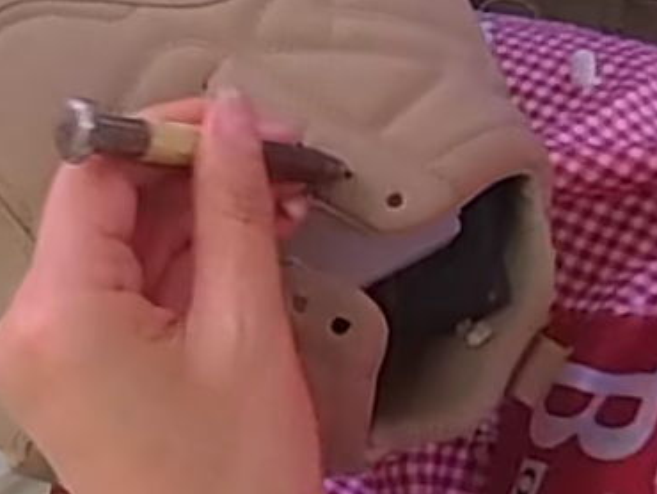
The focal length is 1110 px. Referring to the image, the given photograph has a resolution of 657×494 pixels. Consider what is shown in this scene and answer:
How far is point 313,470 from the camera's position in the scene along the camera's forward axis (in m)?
0.23

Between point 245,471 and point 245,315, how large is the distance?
3.2 cm

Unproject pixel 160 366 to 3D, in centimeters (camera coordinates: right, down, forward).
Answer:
(-3.4, 2.4, 22.1)

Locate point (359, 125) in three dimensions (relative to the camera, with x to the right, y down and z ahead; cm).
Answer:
(0.8, -3.2, 29.4)

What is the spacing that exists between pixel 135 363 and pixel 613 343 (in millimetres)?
275

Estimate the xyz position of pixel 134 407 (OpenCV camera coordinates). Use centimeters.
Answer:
(-3.9, 3.2, 21.8)

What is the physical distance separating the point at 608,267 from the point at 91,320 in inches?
13.26

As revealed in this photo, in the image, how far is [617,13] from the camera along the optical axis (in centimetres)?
87.4

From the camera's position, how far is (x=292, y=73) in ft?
0.97

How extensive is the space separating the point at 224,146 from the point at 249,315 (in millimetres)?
39

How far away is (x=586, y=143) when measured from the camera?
0.51 metres

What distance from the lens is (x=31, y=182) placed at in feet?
0.91

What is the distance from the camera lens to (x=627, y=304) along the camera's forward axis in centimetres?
46.1

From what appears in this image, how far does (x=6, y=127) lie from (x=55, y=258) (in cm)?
7.3

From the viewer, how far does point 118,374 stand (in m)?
0.22

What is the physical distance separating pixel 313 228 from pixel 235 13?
6.2 cm

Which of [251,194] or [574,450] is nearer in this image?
[251,194]

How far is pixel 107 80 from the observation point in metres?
0.29

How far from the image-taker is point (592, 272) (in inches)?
20.13
